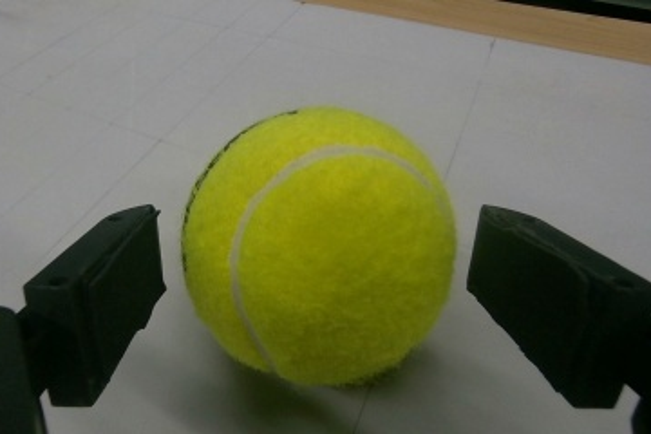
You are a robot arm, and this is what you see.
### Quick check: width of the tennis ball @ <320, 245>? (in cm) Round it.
6

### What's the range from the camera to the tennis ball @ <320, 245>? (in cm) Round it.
7

